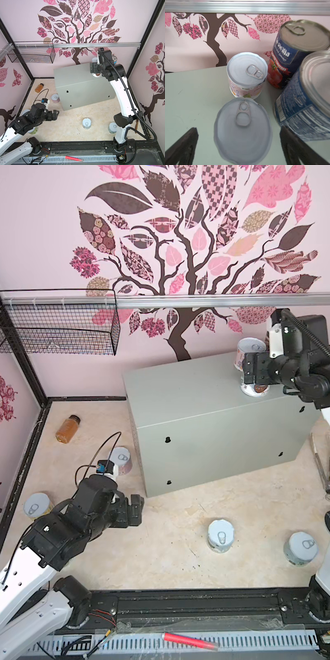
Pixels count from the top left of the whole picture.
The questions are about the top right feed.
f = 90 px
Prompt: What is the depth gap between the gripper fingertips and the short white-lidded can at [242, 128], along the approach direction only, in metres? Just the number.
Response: 0.018

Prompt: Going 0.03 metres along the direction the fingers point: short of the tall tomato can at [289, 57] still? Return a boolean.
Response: True

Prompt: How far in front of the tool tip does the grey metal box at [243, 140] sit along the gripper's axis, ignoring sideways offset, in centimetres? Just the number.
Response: 0.7

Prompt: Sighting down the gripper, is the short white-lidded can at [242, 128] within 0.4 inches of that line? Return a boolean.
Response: False

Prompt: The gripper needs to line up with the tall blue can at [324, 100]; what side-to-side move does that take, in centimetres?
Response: right 7.9

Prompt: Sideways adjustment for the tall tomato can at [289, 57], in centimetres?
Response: right 7.9

